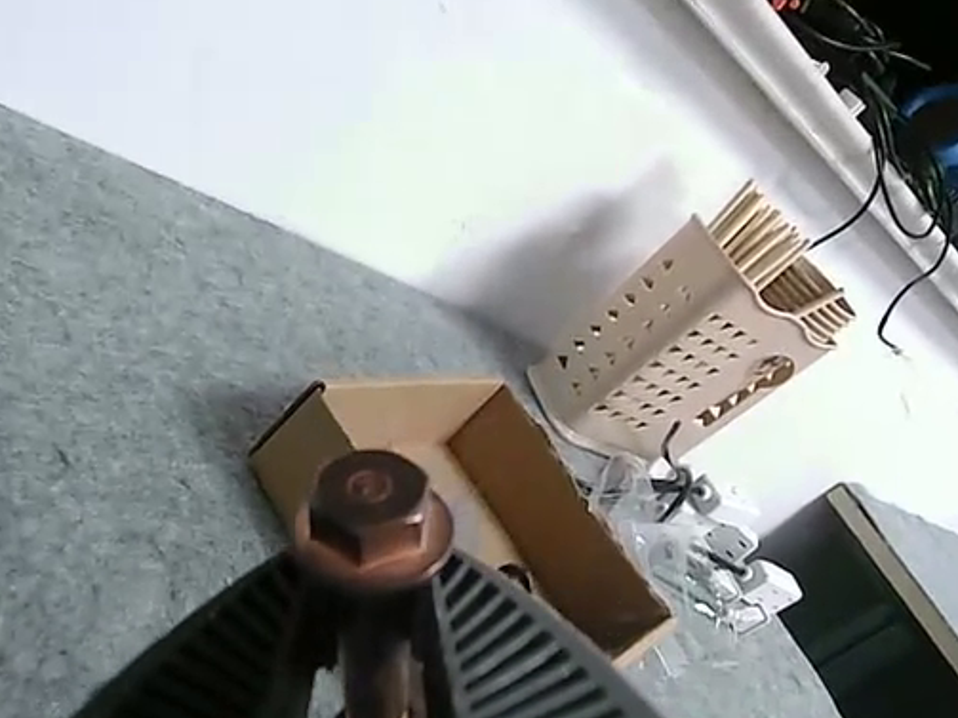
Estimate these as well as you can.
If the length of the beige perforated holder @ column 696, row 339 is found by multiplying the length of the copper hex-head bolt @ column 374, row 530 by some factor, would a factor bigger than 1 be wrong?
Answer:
No
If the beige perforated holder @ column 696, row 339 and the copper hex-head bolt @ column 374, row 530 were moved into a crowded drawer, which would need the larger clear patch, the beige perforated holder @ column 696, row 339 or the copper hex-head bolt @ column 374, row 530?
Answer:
The beige perforated holder
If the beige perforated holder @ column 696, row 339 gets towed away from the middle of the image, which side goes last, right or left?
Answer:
Left
